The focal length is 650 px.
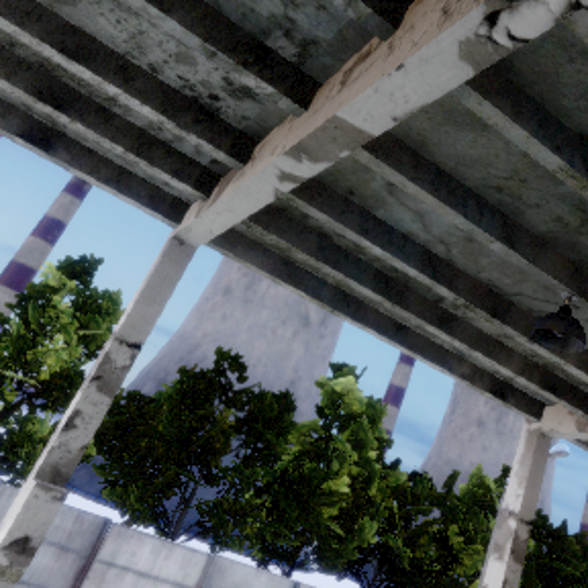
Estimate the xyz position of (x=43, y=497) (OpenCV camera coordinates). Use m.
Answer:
(-2.15, 1.77, 6.85)

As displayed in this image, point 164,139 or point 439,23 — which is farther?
point 164,139

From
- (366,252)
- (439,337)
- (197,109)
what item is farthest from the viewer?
(439,337)

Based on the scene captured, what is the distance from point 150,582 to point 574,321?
17.5 m

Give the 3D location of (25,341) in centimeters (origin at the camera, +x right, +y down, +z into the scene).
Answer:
(-766, 120, 2201)

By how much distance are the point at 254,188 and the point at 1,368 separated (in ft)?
60.2

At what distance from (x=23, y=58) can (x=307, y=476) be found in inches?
784

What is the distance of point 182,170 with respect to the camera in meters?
6.93

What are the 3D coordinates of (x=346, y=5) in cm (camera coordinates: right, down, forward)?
(32, -178, 384)

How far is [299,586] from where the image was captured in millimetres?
21939

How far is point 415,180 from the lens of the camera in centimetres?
531

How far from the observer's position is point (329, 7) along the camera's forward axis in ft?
14.1

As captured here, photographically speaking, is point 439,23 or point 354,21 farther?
point 354,21

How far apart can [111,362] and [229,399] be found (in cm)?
1557

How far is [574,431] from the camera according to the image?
901 cm

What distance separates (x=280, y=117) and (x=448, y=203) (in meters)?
1.64

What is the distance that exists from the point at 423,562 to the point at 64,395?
1722 centimetres

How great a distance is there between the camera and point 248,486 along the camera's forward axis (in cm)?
2560

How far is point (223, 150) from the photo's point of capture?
6.06 meters

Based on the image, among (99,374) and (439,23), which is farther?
(99,374)

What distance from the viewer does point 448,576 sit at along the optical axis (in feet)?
87.8

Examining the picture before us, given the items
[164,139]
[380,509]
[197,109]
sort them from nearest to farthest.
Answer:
[197,109], [164,139], [380,509]

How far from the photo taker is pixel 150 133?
269 inches
